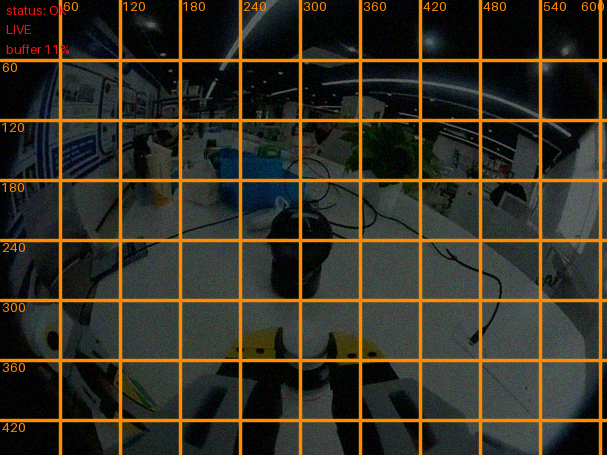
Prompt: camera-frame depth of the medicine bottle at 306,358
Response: 8.3 cm.

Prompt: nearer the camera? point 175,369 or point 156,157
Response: Point 175,369.

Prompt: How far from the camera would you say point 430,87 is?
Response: 285.0 cm.

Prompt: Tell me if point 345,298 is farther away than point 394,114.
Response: No.

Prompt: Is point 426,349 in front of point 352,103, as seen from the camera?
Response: Yes.

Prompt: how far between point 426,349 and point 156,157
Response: 74.8 cm.

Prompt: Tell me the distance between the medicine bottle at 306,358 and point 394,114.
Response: 608.9 cm.

